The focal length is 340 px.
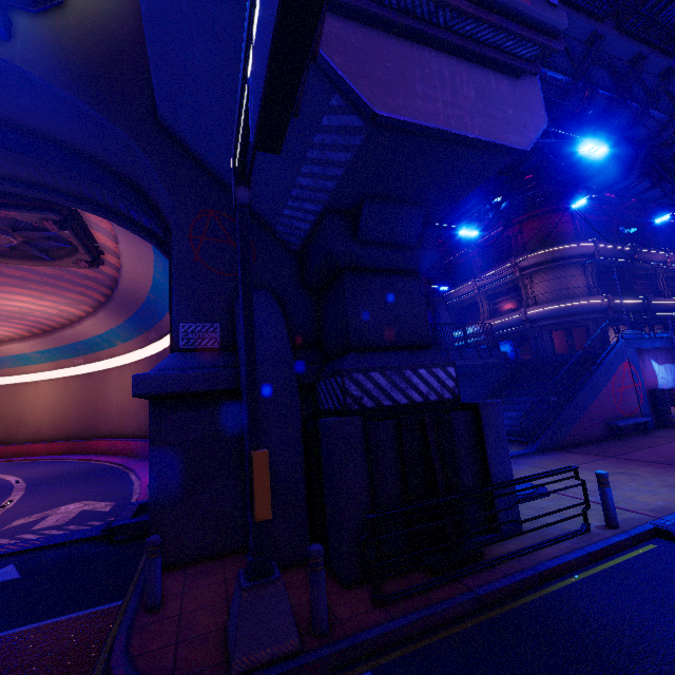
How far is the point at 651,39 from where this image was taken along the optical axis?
32.1 feet

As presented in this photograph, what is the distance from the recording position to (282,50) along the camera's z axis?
2.43m

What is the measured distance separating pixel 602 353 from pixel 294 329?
18.6 metres

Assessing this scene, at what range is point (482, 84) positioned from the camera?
6.01 metres

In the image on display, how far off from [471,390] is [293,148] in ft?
62.6

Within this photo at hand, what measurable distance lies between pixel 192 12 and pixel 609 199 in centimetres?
3274

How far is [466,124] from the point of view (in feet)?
18.5

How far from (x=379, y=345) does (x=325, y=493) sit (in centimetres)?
325

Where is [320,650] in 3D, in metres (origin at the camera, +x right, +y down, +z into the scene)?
(-0.22, 3.92, 4.23)

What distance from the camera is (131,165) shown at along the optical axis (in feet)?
32.0

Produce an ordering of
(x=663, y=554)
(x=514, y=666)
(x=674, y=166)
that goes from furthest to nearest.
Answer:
(x=674, y=166), (x=663, y=554), (x=514, y=666)

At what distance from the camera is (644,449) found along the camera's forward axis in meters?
13.0

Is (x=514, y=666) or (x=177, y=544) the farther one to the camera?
(x=177, y=544)

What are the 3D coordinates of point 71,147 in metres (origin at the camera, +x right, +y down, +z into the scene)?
(-8.11, -5.79, 10.27)

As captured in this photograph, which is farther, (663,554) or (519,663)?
(663,554)

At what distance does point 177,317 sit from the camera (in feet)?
26.8

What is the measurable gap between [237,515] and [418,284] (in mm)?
6765

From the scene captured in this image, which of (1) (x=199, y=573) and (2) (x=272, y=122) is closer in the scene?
(2) (x=272, y=122)

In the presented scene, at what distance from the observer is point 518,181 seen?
1875 centimetres

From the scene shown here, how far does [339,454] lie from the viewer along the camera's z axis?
19.4ft

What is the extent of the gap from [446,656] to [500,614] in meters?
1.20

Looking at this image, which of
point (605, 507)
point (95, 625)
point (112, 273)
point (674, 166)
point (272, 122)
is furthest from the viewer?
point (112, 273)

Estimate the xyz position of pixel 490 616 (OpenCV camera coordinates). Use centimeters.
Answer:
(220, 401, 485)
